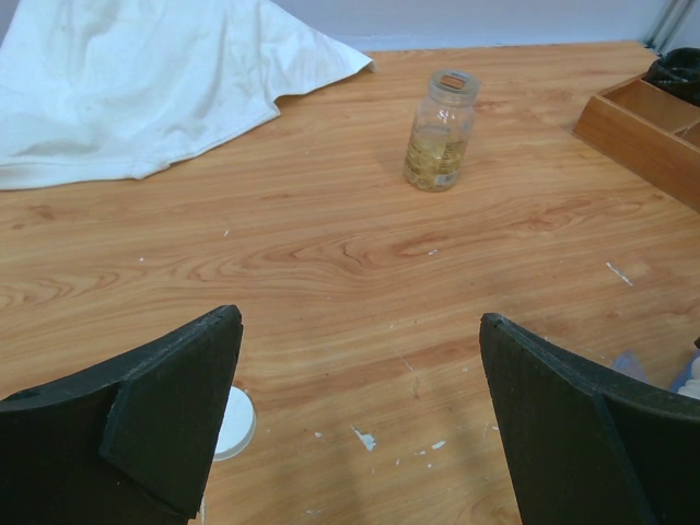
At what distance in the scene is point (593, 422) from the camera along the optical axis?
0.247ft

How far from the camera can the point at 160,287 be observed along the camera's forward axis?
0.301m

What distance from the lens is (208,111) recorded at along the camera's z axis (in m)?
0.416

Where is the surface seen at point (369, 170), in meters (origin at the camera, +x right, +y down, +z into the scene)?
(0.012, -0.092, 0.407)

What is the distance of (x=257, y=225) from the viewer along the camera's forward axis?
1.142 feet

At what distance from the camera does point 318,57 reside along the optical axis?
48.2cm

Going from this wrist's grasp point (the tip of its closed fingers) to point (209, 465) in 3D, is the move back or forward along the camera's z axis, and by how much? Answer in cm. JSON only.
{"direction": "back", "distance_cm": 2.5}

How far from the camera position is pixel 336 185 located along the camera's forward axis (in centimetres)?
38.9

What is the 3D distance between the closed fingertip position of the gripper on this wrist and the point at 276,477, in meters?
0.132

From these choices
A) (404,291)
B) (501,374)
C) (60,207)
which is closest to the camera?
(501,374)

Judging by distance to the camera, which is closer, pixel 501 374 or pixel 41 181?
pixel 501 374

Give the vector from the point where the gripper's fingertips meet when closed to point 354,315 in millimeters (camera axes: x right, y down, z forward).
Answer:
(-1, 16, 152)

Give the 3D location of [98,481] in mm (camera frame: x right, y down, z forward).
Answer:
(-45, 37, 73)

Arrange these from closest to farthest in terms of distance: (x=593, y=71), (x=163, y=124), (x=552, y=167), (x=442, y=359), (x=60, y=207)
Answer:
(x=442, y=359)
(x=60, y=207)
(x=163, y=124)
(x=552, y=167)
(x=593, y=71)

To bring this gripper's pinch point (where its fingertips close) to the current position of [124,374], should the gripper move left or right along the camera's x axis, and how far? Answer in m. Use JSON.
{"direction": "left", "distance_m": 0.047}

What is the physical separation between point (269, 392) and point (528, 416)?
187 mm

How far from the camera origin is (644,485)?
0.062 meters

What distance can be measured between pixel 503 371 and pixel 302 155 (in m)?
0.333

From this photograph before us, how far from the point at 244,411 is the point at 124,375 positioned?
0.165m

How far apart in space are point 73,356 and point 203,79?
0.287 m

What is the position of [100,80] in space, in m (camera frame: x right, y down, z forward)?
(-0.240, -0.174, 0.395)

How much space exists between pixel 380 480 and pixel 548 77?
562 mm

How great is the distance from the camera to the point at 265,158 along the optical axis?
40.5 cm

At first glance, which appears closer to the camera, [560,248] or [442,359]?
[442,359]

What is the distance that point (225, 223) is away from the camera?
0.347m

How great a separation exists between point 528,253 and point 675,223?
0.543ft

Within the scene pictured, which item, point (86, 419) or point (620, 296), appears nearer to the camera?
point (86, 419)
